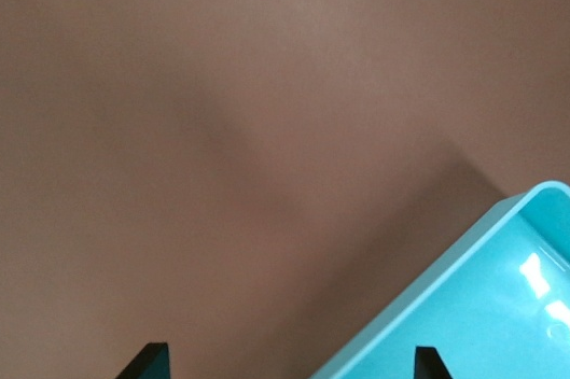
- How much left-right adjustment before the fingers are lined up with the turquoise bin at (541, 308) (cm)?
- Right: 19.7 cm.
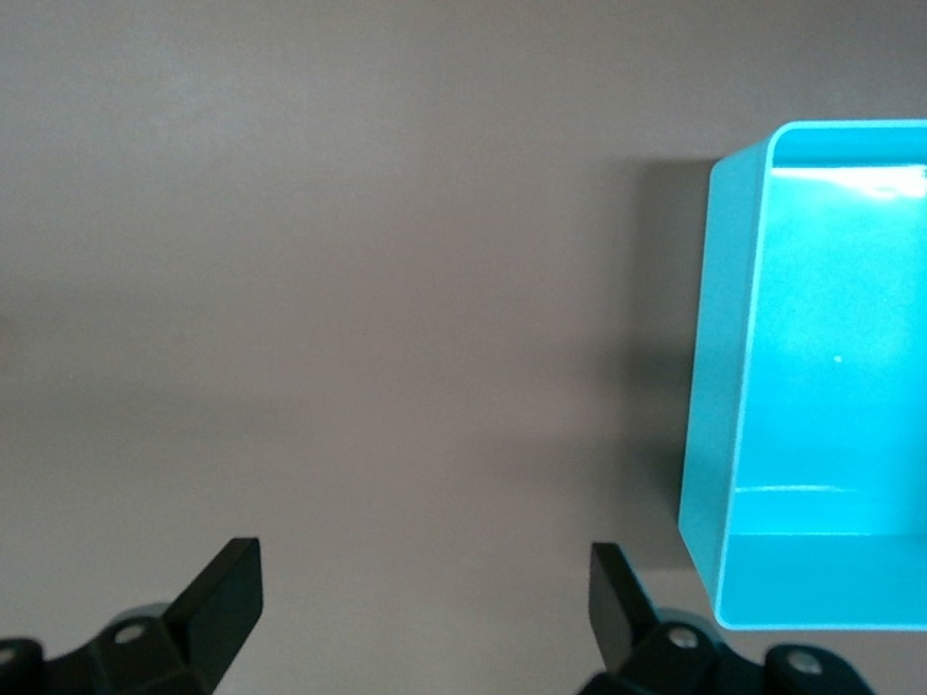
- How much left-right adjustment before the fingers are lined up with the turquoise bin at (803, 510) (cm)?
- Right: 29.3 cm.
